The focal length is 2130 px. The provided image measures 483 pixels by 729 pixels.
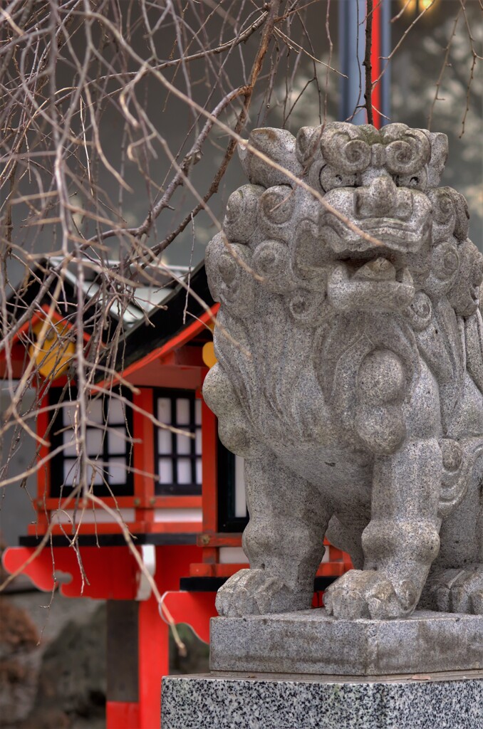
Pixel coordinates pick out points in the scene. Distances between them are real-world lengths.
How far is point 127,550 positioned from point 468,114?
8105 millimetres

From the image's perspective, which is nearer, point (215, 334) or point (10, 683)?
point (215, 334)

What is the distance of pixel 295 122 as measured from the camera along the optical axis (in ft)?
59.7

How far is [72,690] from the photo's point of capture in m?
18.2

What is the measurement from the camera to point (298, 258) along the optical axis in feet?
17.4

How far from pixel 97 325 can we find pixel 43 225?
1427 mm

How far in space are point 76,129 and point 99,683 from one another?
564 centimetres

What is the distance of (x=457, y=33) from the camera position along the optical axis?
17719 millimetres

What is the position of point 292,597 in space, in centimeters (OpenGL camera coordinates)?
(14, -63, -571)

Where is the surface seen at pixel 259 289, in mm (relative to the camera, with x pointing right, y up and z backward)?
(47, 195, -5539)

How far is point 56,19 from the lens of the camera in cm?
420

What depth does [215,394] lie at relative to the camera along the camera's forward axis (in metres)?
5.66

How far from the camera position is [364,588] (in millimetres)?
5141

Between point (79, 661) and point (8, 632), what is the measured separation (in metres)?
0.70

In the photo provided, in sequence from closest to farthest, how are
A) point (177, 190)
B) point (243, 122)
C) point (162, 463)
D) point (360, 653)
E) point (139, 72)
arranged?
point (139, 72) < point (360, 653) < point (243, 122) < point (162, 463) < point (177, 190)

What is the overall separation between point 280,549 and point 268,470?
0.70ft

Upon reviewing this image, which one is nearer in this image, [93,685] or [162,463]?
[162,463]

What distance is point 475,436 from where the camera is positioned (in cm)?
564

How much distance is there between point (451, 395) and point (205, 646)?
12.8 meters

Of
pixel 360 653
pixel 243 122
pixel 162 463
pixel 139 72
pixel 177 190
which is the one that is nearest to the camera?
pixel 139 72

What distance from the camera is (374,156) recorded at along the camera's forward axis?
5187 millimetres

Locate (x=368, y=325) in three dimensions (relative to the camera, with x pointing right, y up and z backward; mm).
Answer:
(318, 97, -5328)

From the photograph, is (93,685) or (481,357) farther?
(93,685)
